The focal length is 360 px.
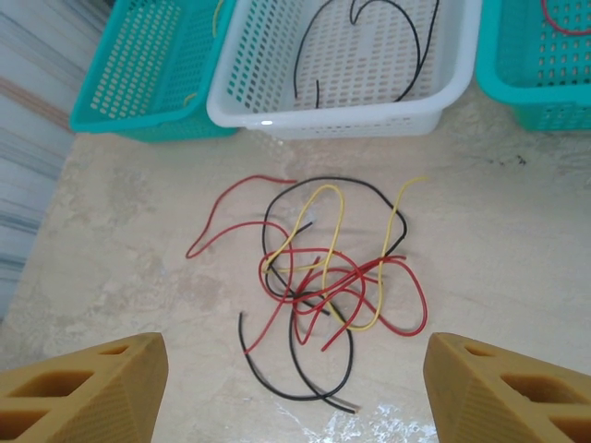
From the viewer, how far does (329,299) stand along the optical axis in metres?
0.35

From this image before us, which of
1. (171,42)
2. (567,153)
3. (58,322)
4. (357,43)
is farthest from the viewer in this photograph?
(171,42)

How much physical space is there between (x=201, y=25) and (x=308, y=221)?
435mm

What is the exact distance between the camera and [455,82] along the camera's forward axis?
11.00 inches

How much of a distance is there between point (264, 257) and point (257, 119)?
158 millimetres

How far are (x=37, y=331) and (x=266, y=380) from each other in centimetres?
41.9

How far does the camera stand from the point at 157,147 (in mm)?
581

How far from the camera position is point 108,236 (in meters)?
0.56

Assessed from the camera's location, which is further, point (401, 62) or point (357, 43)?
point (357, 43)

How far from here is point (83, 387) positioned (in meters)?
0.07

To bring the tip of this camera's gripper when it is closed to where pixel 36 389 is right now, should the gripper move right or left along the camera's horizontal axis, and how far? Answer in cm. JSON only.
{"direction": "left", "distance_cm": 5.0}

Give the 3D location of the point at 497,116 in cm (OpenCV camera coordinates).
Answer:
(20.4, -10.3, 36.2)

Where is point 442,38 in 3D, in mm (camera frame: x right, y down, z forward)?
(169, -205, 408)

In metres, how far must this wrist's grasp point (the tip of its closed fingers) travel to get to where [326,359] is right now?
0.29

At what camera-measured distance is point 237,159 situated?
496mm

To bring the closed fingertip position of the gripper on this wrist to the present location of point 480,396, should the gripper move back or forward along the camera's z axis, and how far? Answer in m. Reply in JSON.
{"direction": "back", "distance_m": 0.026}

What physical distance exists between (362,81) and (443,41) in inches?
3.84

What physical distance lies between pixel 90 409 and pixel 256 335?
352 mm

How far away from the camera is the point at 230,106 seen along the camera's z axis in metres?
0.41

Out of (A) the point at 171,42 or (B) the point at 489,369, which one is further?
(A) the point at 171,42

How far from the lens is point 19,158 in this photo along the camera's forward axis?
2.234ft

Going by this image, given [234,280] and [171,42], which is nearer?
[234,280]

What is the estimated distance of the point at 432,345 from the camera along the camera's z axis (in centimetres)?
9.0

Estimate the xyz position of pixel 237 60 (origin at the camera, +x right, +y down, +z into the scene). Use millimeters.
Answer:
(-64, -185, 421)

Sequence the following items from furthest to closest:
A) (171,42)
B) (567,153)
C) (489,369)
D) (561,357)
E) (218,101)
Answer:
1. (171,42)
2. (218,101)
3. (567,153)
4. (561,357)
5. (489,369)

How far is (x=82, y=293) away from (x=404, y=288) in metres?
0.47

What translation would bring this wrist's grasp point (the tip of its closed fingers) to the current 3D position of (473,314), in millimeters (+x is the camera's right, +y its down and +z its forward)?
(157, 49, 223)
